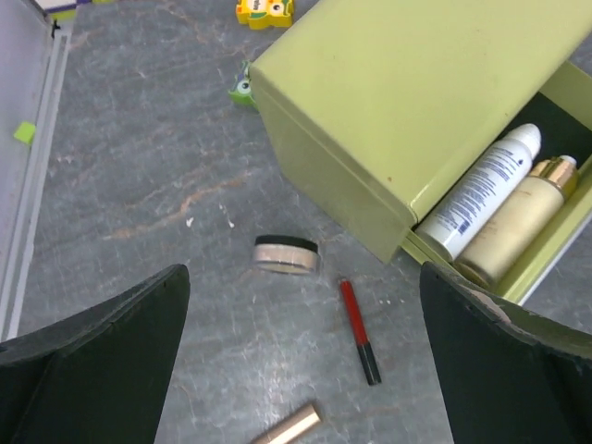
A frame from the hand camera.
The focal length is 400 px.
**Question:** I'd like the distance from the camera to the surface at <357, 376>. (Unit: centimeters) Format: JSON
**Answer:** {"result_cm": 38.2}

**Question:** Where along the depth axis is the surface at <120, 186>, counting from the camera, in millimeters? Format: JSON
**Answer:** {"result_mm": 468}

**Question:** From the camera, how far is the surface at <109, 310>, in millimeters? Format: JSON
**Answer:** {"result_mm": 98}

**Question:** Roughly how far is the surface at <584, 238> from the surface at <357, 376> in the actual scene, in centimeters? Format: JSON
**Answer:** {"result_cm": 26.7}

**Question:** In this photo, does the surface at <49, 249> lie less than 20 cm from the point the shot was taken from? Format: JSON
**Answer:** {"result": false}

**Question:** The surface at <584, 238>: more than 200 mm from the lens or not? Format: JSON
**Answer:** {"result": true}

